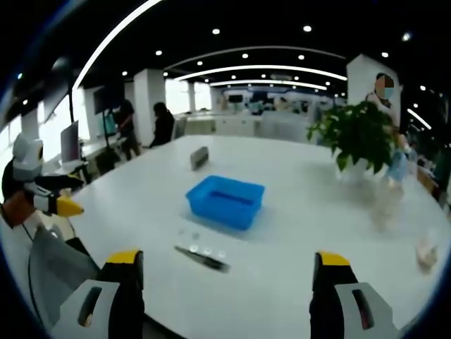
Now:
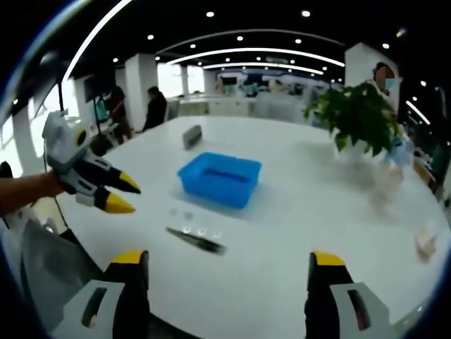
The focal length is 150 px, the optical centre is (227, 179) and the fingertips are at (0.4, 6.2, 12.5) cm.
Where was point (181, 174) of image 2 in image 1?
[189, 196]
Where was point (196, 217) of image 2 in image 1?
[202, 237]
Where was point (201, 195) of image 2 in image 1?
[207, 216]
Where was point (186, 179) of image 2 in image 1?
[193, 201]
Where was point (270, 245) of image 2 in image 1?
[272, 263]
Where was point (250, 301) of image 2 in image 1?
[251, 313]
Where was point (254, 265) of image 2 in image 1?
[256, 282]
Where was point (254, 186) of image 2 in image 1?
[257, 209]
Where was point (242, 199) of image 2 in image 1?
[246, 221]
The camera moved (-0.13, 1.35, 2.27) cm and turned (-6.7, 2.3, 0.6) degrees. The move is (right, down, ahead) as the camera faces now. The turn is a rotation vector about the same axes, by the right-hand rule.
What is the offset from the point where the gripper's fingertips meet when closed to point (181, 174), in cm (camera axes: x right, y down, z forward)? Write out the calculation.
Match in image 1: (189, 196)
Lens distortion: small
Without the rotation = (189, 196) rotated by (6.7, -2.3, -0.6) degrees = (183, 179)
Shift in y = 179 - 174 = 5 px, too small to triangulate
Depth ≈ 32.9 cm
Right of the camera ≈ -10.5 cm
Down from the camera ≈ -1.3 cm
Offset = (right, down, depth) - fingertips = (-10.5, -1.3, 32.9) - (0.4, 6.2, 12.5) = (-10.9, -7.5, 20.4) cm
Between the fingers? no
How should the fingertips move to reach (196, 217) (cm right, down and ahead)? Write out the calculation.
Match in image 1: (202, 237)
Lens distortion: small
Without the rotation = (202, 237) rotated by (6.7, -2.3, -0.6) degrees = (197, 218)
Shift in x = 197 - 196 = 1 px, too small to triangulate
Depth ≈ 29.2 cm
Right of the camera ≈ -6.3 cm
Down from the camera ≈ 7.7 cm
Offset = (right, down, depth) - fingertips = (-6.3, 7.7, 29.2) - (0.4, 6.2, 12.5) = (-6.7, 1.5, 16.7) cm
Between the fingers? no
